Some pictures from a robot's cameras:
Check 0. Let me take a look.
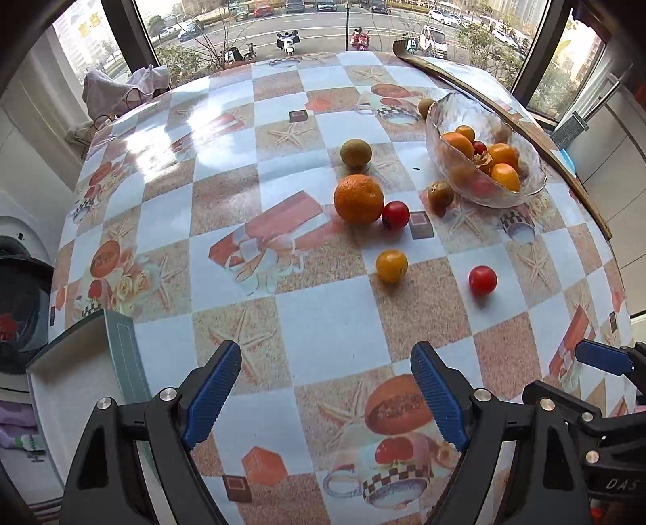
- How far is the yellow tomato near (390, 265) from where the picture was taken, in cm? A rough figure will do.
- 16cm.
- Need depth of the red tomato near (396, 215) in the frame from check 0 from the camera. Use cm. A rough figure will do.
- 17cm.
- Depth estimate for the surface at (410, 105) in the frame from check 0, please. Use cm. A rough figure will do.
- 24cm.
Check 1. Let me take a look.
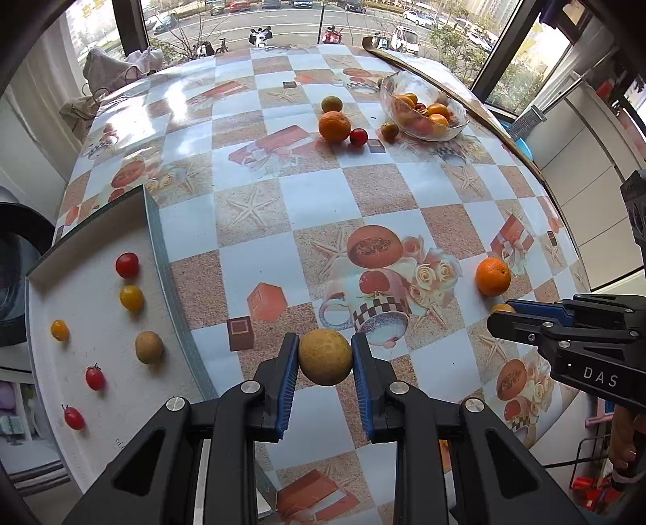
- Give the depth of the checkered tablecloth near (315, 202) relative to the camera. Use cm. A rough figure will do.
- 23cm.
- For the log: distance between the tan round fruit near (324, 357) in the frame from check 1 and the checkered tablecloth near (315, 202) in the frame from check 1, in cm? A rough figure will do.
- 16cm.
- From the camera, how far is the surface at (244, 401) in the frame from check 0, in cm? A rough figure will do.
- 15cm.
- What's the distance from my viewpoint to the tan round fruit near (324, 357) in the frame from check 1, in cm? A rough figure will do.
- 10cm.
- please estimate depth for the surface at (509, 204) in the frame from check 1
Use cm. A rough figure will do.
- 27cm.
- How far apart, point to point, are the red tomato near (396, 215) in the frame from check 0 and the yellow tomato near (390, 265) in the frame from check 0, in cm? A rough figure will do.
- 4cm.
